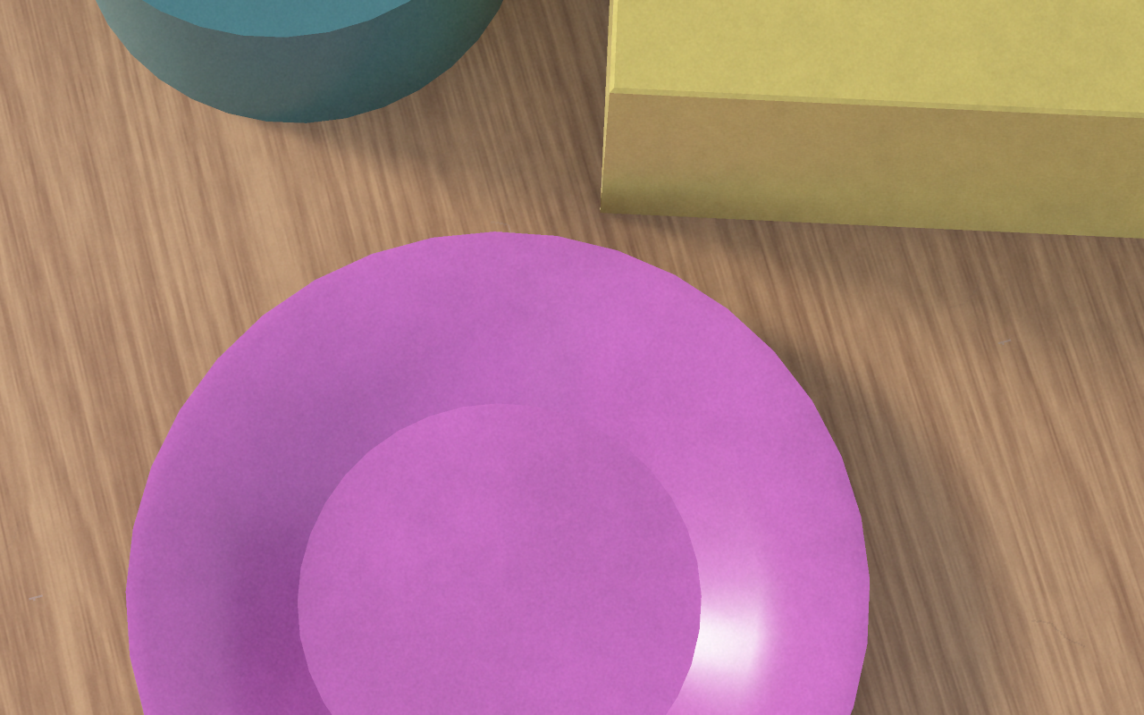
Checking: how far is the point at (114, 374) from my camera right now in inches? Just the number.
21.2
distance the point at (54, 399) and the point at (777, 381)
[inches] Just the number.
5.9
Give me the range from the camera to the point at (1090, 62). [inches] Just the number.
19.0
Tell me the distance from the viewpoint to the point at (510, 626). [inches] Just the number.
20.5
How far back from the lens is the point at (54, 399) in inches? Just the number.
21.1
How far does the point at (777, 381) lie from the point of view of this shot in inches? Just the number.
20.5
